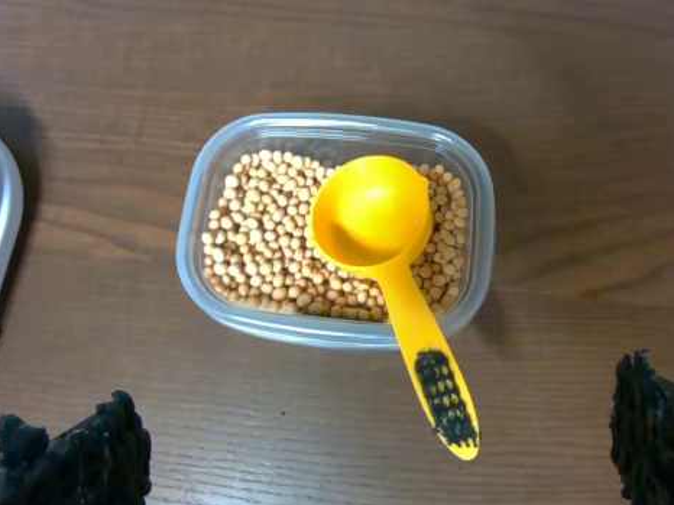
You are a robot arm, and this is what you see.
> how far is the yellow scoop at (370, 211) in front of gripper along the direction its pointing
I'd say 17.9 centimeters.
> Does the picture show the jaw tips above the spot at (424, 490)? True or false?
True.
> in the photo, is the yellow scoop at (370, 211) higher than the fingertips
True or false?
True.
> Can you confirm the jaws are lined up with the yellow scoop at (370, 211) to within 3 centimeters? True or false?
True.
